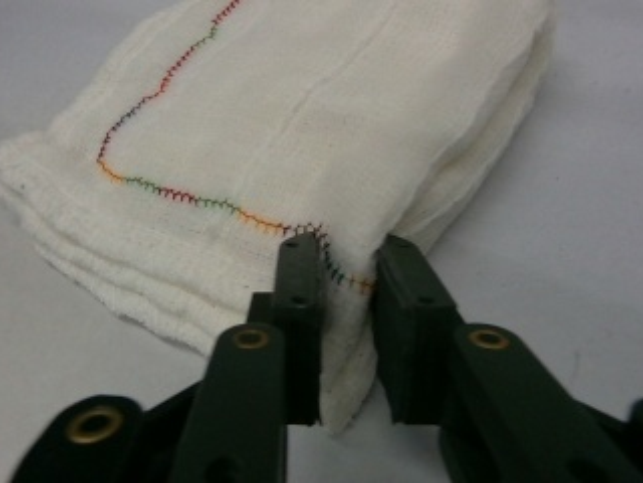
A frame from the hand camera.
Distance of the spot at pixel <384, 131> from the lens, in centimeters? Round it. Estimated at 10 centimeters.
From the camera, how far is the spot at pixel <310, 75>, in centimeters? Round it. Close to 12 centimeters.
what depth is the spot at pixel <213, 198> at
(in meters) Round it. Somewhere near 0.11 meters.
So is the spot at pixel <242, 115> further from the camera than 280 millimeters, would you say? no
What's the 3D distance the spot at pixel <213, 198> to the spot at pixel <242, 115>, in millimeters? roughly 28 millimeters
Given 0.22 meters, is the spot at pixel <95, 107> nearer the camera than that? yes
